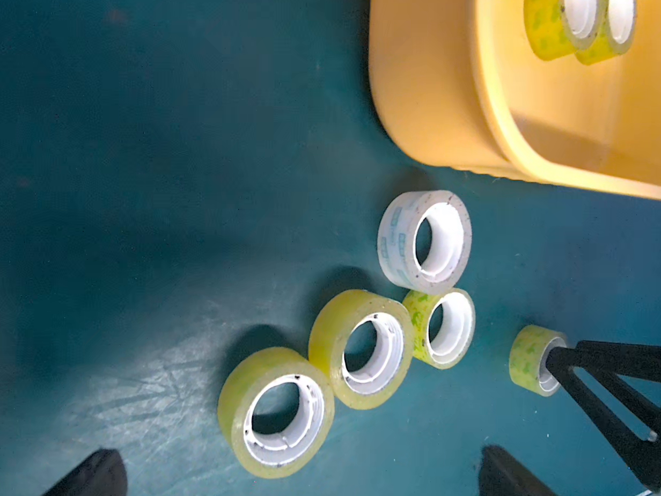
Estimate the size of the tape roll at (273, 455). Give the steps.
Actual size ≈ 4.7 cm
Edge pixels: (233, 370), (315, 452)
Size in the image = √((315 − 233)² + (452 − 370)²) = 116 px
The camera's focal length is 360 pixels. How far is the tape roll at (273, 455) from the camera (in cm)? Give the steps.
Depth = focal length × actual size / size in the image = 360 × 4.7 / 116 = 14.6 cm
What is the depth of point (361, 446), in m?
0.184
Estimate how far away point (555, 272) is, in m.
0.254
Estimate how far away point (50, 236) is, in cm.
10.9
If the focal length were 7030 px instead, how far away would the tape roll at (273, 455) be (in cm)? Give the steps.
Depth = focal length × actual size / size in the image = 7030 × 4.7 / 116 = 284.8 cm
